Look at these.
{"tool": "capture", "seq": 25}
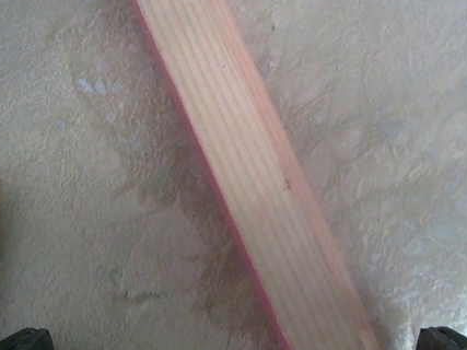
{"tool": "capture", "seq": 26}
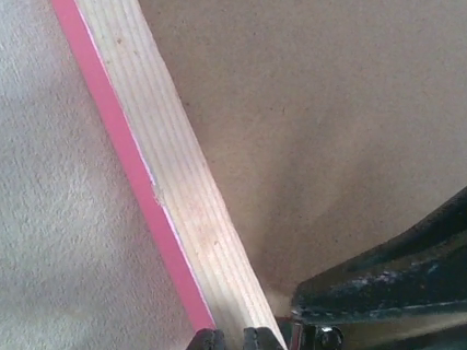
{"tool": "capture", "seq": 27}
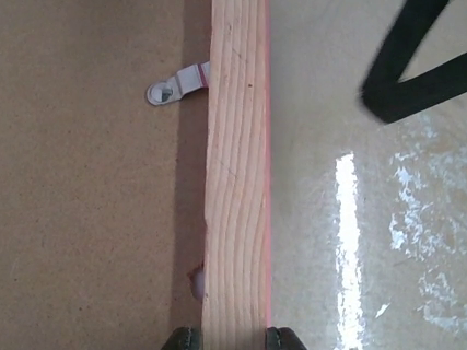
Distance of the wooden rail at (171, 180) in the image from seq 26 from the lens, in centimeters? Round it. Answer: 9 cm
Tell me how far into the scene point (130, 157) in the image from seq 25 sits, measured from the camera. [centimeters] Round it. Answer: 10 cm
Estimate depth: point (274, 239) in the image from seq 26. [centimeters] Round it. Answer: 12 cm
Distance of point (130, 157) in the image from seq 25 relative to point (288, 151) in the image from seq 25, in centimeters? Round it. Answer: 4 cm
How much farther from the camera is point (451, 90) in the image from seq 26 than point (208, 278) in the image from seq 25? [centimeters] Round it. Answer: 7 cm
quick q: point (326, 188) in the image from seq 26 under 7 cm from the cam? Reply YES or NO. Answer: NO
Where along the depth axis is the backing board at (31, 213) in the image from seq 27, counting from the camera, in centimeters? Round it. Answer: 21 cm
